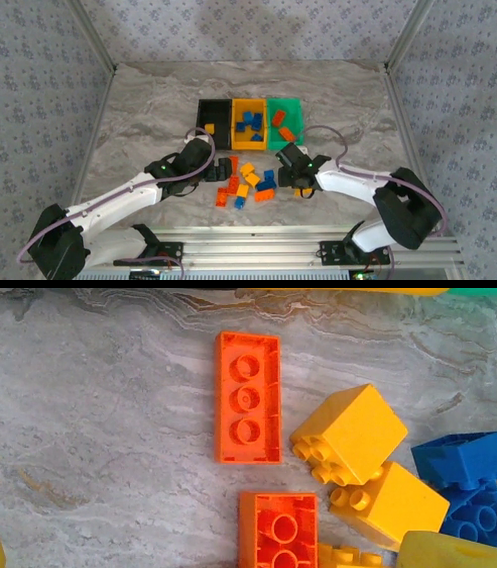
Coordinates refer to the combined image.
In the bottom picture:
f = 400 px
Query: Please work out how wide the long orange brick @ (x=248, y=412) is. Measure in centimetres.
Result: I'd put it at 3.3 centimeters.
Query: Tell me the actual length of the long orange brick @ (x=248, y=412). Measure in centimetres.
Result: Around 6.4 centimeters long.
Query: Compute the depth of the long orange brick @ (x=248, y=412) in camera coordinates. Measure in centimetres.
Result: Roughly 19.7 centimeters from the viewpoint.
